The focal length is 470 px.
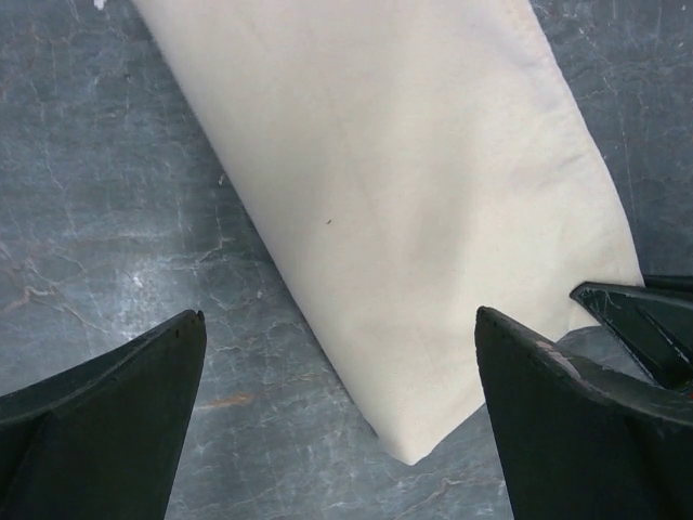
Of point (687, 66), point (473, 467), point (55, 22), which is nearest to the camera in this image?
point (55, 22)

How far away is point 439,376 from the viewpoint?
27.4 cm

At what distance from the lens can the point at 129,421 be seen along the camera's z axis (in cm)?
9.6

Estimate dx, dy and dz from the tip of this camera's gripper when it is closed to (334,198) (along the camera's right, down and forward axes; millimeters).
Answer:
(-4, -52, 100)

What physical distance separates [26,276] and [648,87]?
1.434 feet

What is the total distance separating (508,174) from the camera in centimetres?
27.1

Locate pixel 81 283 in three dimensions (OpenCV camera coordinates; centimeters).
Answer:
(-14.7, 1.3, 25.8)

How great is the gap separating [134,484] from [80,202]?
0.665 feet

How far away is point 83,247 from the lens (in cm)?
25.7

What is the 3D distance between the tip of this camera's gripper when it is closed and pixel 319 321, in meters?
0.112

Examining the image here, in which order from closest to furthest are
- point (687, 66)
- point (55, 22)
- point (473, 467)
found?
point (55, 22)
point (473, 467)
point (687, 66)

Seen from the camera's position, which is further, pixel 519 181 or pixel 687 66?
pixel 687 66

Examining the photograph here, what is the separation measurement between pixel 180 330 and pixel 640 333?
0.916 ft

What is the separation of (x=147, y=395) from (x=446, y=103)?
8.46 inches

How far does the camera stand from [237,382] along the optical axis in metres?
0.284

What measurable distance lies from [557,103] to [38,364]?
1.067ft

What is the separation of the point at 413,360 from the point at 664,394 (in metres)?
0.186

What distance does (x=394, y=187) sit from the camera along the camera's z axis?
256 mm

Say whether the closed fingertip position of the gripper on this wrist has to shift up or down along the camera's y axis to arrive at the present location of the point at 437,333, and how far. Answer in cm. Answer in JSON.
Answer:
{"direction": "down", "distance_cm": 2.3}

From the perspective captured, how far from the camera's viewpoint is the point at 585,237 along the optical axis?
284 millimetres

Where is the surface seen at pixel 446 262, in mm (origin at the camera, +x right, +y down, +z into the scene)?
(57, 2, 266)

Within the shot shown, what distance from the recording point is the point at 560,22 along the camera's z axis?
32.8 cm

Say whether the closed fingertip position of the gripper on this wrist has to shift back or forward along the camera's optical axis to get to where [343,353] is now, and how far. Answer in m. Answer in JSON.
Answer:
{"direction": "forward", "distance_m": 0.111}

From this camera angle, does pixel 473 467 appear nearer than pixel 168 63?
No

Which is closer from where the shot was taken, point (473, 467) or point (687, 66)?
point (473, 467)

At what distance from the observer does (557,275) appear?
0.960 ft

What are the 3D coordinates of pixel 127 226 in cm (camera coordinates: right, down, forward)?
(-12.4, -1.9, 26.2)
